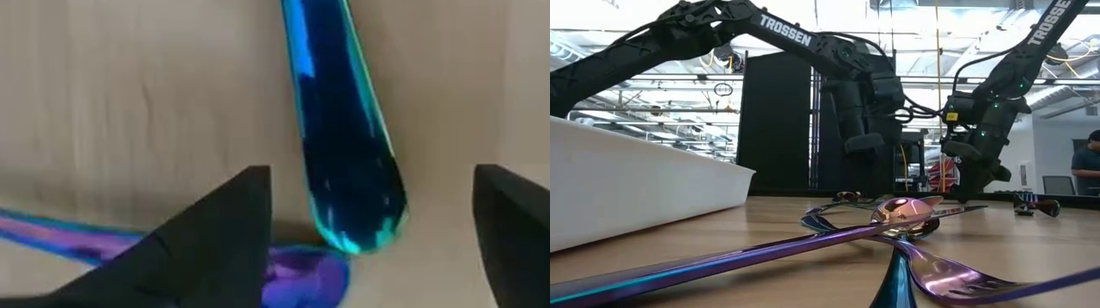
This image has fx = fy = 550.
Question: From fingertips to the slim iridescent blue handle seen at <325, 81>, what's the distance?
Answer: 2.5cm

